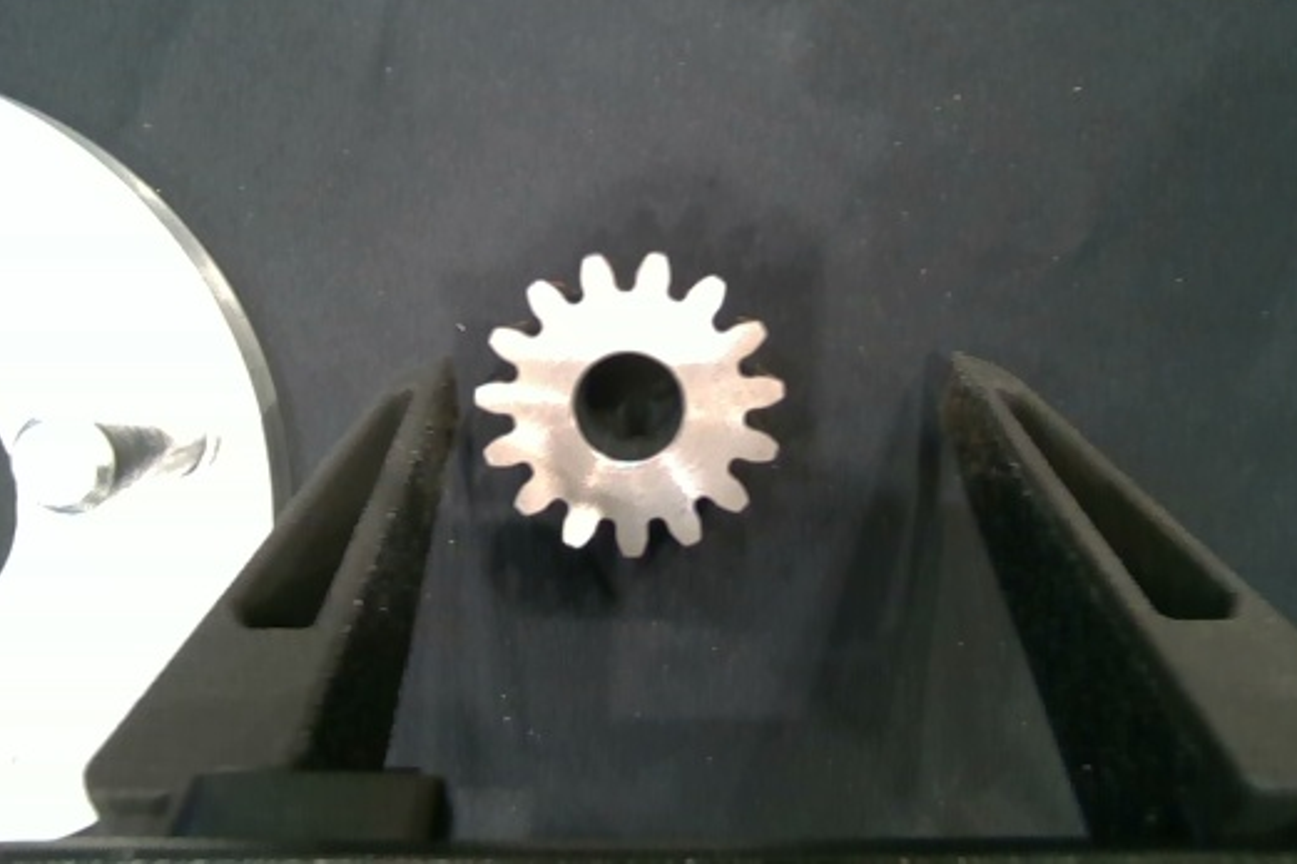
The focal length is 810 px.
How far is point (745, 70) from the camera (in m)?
0.126
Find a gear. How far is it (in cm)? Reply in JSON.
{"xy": [631, 394], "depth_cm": 13.4}
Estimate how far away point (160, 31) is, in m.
0.129
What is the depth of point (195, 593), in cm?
13.6
